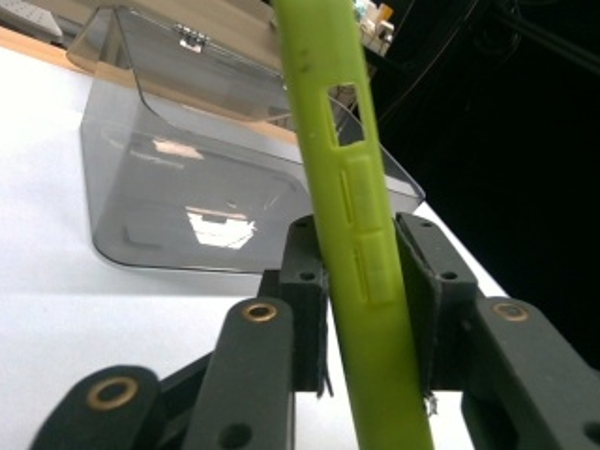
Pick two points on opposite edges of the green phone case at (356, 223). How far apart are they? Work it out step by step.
Actual span ≈ 1.5 cm
Edge pixels: (318, 230), (390, 217)
Apparent span = √((390 - 318)² + (230 - 217)²) = 73 px
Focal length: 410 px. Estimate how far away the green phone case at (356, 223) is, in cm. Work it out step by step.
Distance = focal length × actual span / apparent span = 410 × 1.5 / 73 = 8.4 cm
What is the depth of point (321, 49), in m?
0.079
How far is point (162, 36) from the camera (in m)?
0.316
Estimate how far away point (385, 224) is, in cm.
8.3
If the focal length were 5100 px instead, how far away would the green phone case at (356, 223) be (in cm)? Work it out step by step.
Distance = focal length × actual span / apparent span = 5100 × 1.5 / 73 = 104.8 cm
